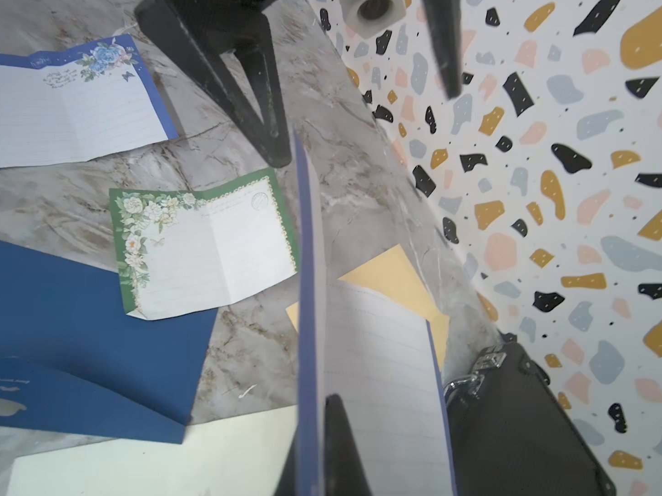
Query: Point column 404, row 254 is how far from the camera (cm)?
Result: About 46.9 cm
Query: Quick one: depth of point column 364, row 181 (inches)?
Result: About 19.4 in
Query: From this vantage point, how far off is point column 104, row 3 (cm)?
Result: About 36.9 cm
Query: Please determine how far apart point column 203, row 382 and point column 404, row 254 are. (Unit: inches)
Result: About 12.5 in
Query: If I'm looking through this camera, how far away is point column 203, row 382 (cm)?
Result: About 26.6 cm
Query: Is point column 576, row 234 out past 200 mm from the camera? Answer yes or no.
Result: Yes
